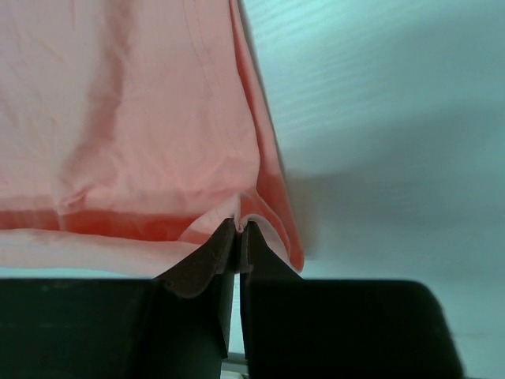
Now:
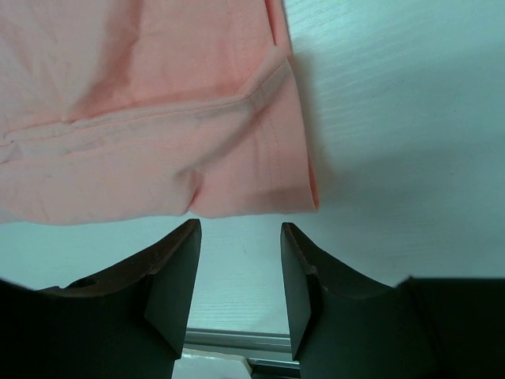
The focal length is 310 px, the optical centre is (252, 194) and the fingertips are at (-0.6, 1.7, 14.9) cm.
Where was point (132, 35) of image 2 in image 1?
[115, 100]
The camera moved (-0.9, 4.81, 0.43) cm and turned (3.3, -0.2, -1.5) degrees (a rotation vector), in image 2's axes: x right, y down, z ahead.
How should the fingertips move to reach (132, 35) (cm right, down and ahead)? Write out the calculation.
Same point in image 1: (115, 100)
Lens distortion: small
With the camera's turn undone = (115, 100) rotated by (-3.3, 0.2, 1.5) degrees = (121, 116)
Shift in y = 116 - 35 = 81 px
Pixels from centre = 116 - 194 = -78 px
Depth = (focal length * move down - pixels from centre * move ahead) / shift = (310 * 4.81 - (-78) * 0.43) / 81 = (1491.1 - (-33.54)) / 81 = 1524.64 / 81 = 18.8 cm
Right of the camera ~ -7.4 cm
Down from the camera ~ -9.8 cm
Offset = (right, down, depth) - fingertips = (-7.4, -9.8, 18.8) - (-0.6, 1.7, 14.9) = (-6.8, -11.5, 3.9) cm
Between the fingers? no
